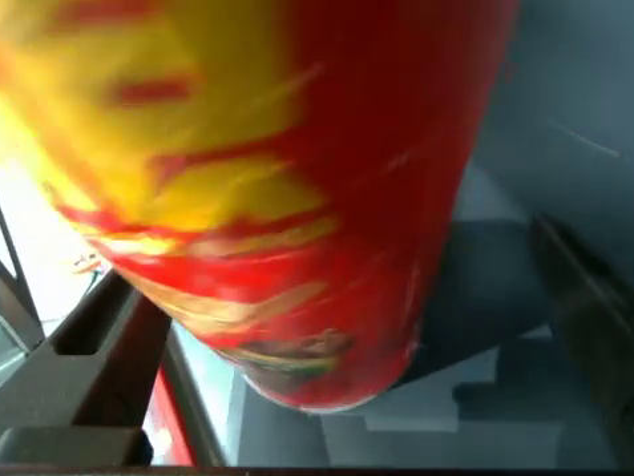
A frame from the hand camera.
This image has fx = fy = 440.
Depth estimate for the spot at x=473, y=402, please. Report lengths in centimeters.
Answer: 15.0 cm
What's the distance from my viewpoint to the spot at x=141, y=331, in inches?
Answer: 3.5 in
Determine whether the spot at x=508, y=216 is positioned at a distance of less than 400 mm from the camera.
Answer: Yes
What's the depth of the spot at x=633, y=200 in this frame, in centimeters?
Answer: 17.2 cm
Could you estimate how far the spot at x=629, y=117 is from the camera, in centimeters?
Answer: 19.0 cm
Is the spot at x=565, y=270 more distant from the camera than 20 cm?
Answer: No
